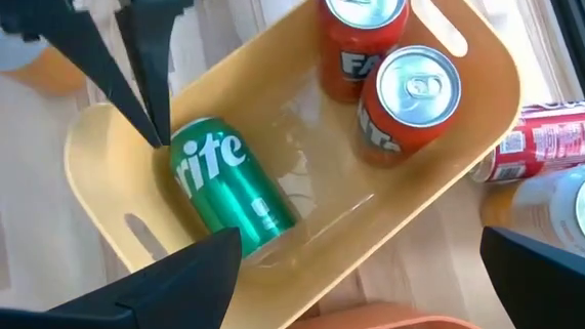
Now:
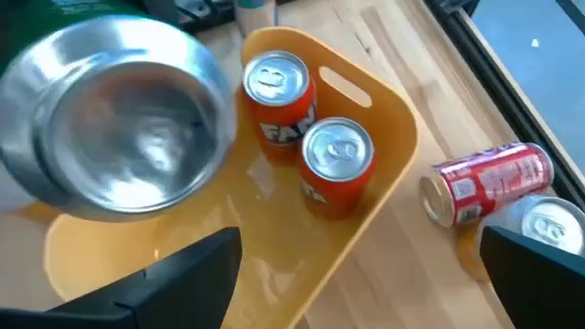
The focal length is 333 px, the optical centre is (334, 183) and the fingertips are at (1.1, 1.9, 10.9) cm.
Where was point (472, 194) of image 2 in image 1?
[520, 151]
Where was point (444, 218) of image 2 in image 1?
[479, 172]
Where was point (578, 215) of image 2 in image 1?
out of view
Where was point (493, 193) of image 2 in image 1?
[544, 154]
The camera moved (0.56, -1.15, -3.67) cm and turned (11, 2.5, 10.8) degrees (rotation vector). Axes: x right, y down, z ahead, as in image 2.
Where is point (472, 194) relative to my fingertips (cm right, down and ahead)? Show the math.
Same point in image 1: (520, 151)
Lens distortion: small
Without the rotation = (520, 151) rotated by (-11, -2.5, -10.8) degrees = (497, 183)
Shift in x = 497 - 472 = 25 px
Pixels from centre = 497 - 334 = 163 px
Depth = (focal length × move right - pixels from centre × move ahead) / shift = (333 × 0.56 - 163 × (-3.67)) / 25 = (186.48 - (-598.21)) / 25 = 784.69 / 25 = 31.4 cm
Right of the camera = (x - centre x) × depth / focal length = (472 - 334) × 31.4 / 333 = 13.0 cm
Down from the camera = (y - centre y) × depth / focal length = (194 - 183) × 31.4 / 333 = 1.0 cm
From the fingertips = (right, down, depth) - fingertips = (13.0, 1.0, 31.4) - (1.1, 1.9, 10.9) = (11.9, -0.9, 20.5) cm
Between the fingers? no
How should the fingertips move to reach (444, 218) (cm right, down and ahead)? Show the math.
Same point in image 1: (479, 172)
Lens distortion: small
Without the rotation = (479, 172) rotated by (-11, -2.5, -10.8) degrees = (464, 210)
Shift in x = 464 - 444 = 20 px
Pixels from centre = 464 - 334 = 130 px
Depth = (focal length × move right - pixels from centre × move ahead) / shift = (333 × 0.56 - 130 × (-3.67)) / 20 = (186.48 - (-477.1)) / 20 = 663.58 / 20 = 33.2 cm
Right of the camera = (x - centre x) × depth / focal length = (444 - 334) × 33.2 / 333 = 11.0 cm
Down from the camera = (y - centre y) × depth / focal length = (218 - 183) × 33.2 / 333 = 3.5 cm
From the fingertips = (right, down, depth) - fingertips = (11.0, 3.5, 33.2) - (1.1, 1.9, 10.9) = (9.9, 1.6, 22.3) cm
Between the fingers? no
